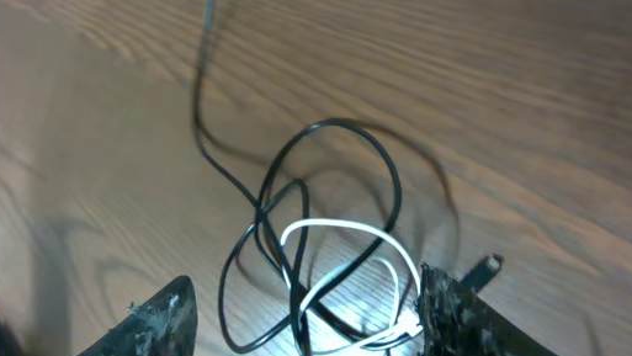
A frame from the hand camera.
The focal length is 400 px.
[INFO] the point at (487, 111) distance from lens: 25.8 centimetres
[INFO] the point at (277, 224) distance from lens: 32.0 centimetres
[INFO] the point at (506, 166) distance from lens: 24.9 centimetres
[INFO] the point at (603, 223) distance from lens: 22.4 centimetres
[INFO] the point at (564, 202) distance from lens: 23.3 centimetres
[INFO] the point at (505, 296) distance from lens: 24.1 centimetres
